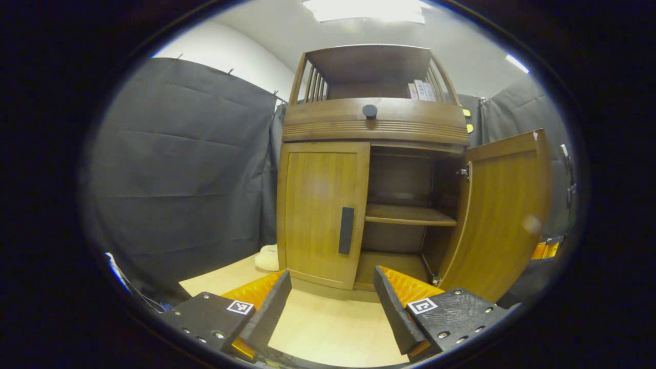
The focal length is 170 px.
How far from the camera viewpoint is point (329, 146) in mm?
407

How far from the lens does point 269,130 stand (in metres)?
1.259

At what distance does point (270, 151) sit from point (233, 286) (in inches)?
43.89

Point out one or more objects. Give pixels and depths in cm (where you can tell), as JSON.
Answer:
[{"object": "shoe cabinet", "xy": [374, 169]}, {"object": "pale desk", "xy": [328, 328]}, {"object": "bare shelf", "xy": [410, 215]}, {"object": "round knob", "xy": [369, 110], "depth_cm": 34.7}]

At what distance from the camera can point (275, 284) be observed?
10.2 centimetres

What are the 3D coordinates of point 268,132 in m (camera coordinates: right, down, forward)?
(-0.498, -0.527, 1.262)

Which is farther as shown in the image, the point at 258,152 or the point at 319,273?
the point at 258,152

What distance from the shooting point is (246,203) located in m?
1.096

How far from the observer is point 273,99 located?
1250mm

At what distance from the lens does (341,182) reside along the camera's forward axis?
0.400 m

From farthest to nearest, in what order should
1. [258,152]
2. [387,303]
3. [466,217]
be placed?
[258,152] → [466,217] → [387,303]

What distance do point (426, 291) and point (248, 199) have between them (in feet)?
4.026

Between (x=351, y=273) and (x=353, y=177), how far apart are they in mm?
306

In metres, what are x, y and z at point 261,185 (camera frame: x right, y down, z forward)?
(-0.518, -0.016, 1.207)

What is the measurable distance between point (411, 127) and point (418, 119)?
3.8 cm

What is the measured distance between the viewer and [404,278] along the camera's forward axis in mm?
100

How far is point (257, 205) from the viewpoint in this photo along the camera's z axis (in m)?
1.169
